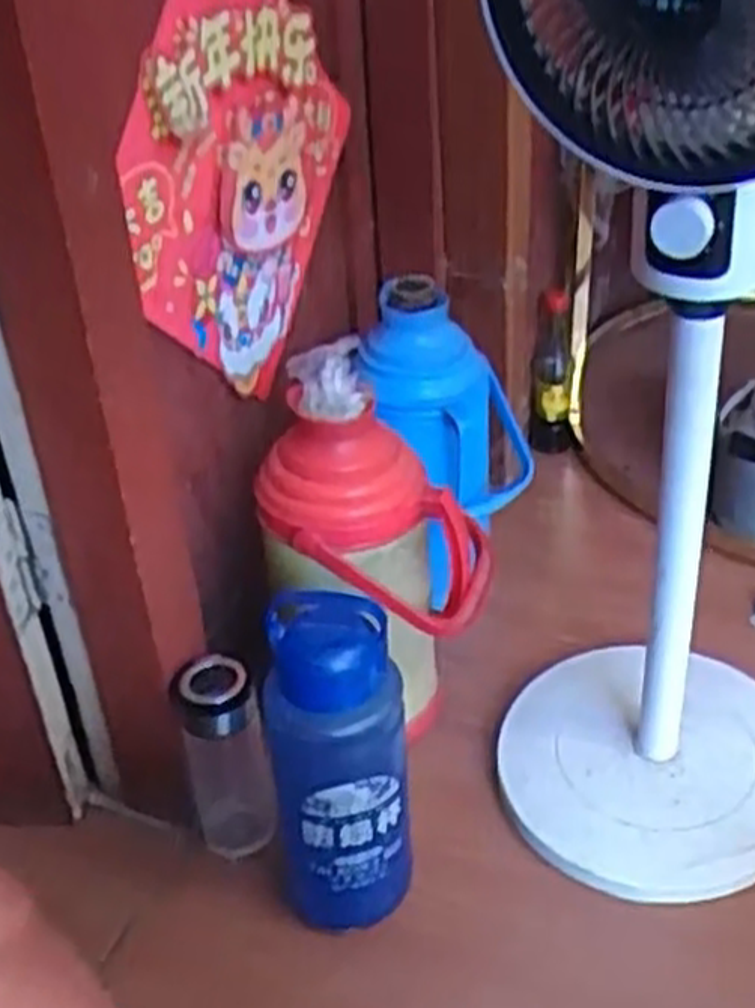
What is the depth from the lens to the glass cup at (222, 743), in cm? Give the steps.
Opposite edges: (204, 653), (246, 857)
Physical size across the view ≈ 17.9 cm
Size in the image = sqrt((246 - 204)^2 + (857 - 653)^2) = 208 px
Focal length ≈ 1120 px
Distance from the camera = focal length * physical size / size in the image = 1120 * 17.9 / 208 = 96.4 cm
